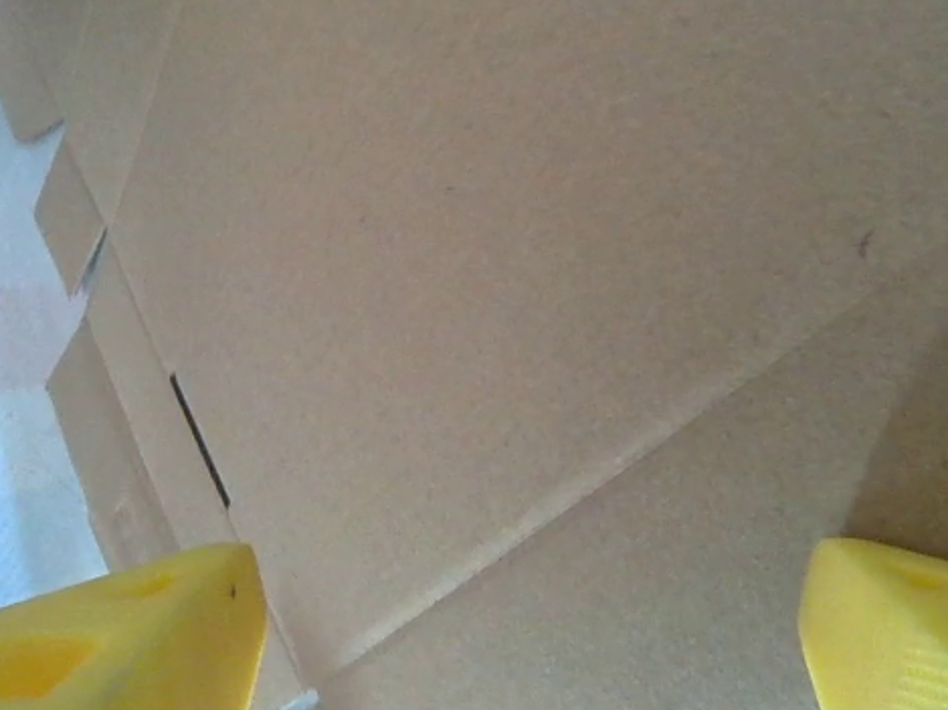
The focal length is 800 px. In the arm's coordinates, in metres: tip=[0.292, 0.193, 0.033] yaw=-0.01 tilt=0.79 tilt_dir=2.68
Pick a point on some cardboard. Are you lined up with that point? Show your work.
Cardboard: at (623, 199)
Spot straight below the gripper: (641, 520)
Offset right in the picture ≈ -0.003 m
Offset up in the picture ≈ 0.043 m
Picture right, in the arm's axes = (cos(yaw), sin(yaw)) = (cos(-0.01), sin(-0.01)) = (1.000, -0.010)
Picture up, in the arm's axes = (-sin(yaw), cos(yaw)) = (0.010, 1.000)
Move = offset right × picture right + offset up × picture up = -0.003 × (1.000, -0.010) + 0.043 × (0.010, 1.000) = (-0.003, 0.043) m
New position = tip + move = (0.292, 0.193) + (-0.003, 0.043) = (0.289, 0.236) m
Length of the move = √((-0.003)² + 0.043²) = 0.043 m
Lined up (within 0.02 m)? 0.043 ≥ 0.02, so no
